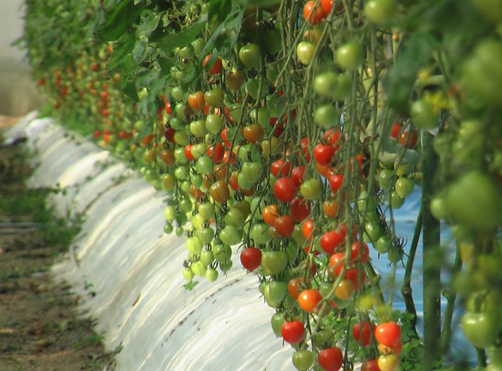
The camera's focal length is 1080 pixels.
(1) To pick up the green cherry tomato seen at (424, 114), how wide is it across? No need to be exact.
Solution: 2 centimeters
(2) How much distance separates the camera from the green cherry tomato seen at (424, 114)? No need to be exact.
Solution: 93 centimeters
